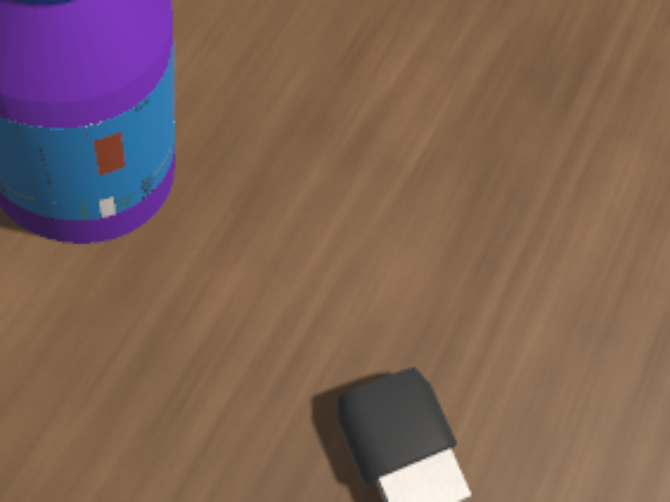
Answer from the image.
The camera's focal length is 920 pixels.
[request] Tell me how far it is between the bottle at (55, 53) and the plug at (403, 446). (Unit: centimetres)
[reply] 12.6 cm
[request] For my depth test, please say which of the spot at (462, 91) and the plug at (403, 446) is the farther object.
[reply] The spot at (462, 91)
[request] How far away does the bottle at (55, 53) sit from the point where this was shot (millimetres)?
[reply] 198 mm
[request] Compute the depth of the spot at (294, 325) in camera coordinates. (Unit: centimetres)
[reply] 26.6 cm
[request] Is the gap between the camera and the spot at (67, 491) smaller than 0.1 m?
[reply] No
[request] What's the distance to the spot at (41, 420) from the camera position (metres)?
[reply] 0.246 m
